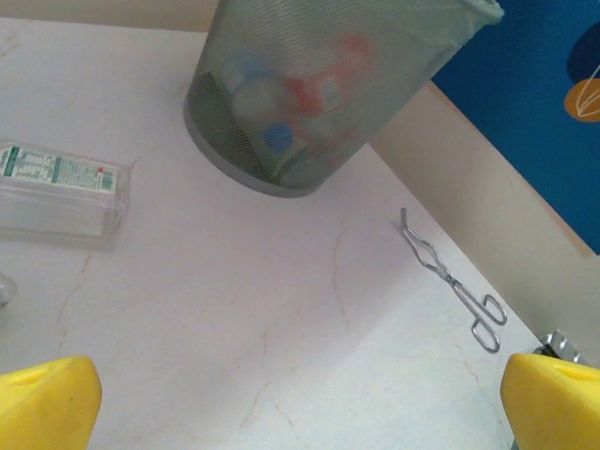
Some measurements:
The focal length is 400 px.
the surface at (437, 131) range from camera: 27 inches
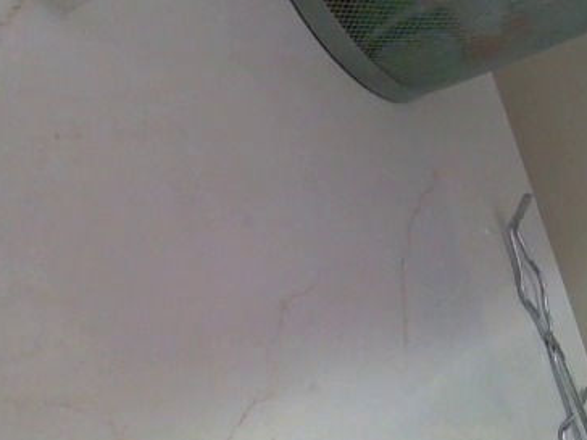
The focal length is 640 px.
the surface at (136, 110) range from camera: 10 inches
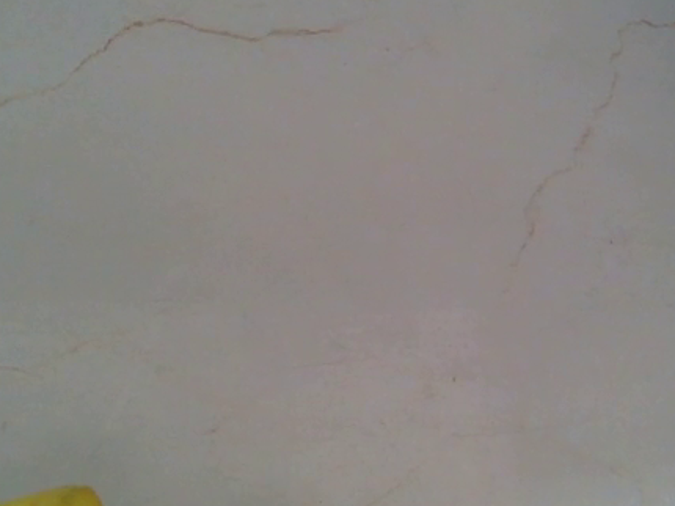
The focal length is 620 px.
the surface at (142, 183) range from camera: 8 inches
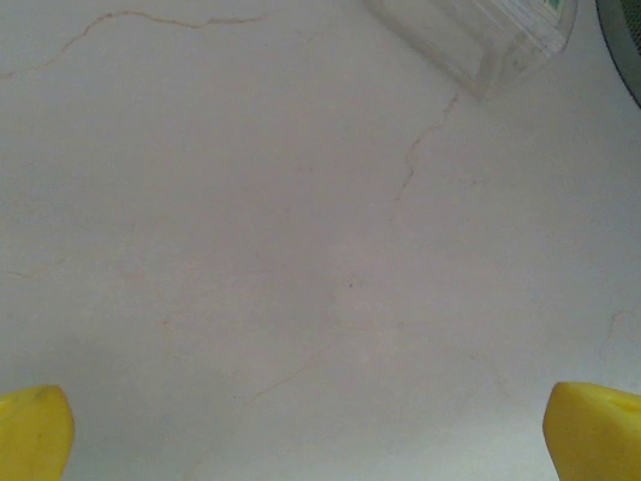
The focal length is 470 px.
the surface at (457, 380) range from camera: 9 inches
